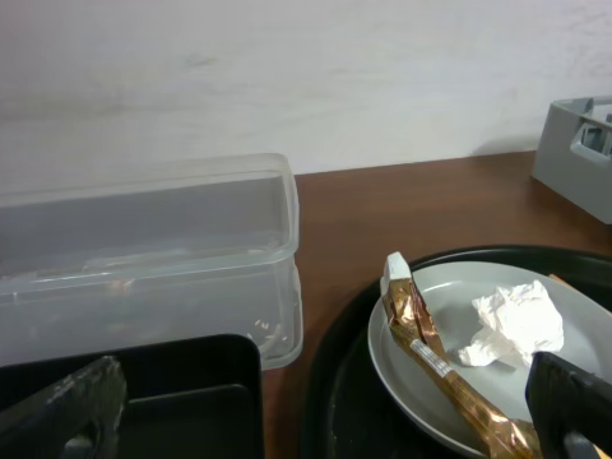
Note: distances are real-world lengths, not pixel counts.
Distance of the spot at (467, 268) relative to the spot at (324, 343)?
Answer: Approx. 15.7 cm.
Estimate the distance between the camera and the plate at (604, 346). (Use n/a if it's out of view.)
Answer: Approx. 29.2 cm.
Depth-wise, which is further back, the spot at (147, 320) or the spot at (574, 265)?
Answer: The spot at (574, 265).
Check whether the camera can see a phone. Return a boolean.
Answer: False
